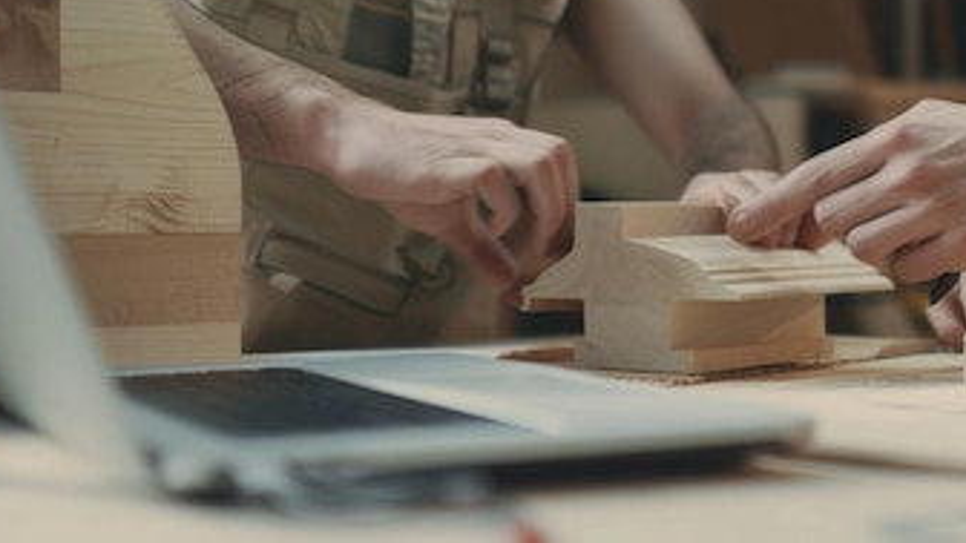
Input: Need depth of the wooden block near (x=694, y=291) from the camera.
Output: Depth: 1289 mm.
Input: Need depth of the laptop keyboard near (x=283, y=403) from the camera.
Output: Depth: 1020 mm.
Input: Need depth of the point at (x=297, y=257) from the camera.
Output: Depth: 1657 mm.
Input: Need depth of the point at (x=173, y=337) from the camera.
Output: Depth: 1203 mm.
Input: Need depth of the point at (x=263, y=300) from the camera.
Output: Depth: 1627 mm.
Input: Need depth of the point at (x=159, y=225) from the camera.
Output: Depth: 1195 mm.
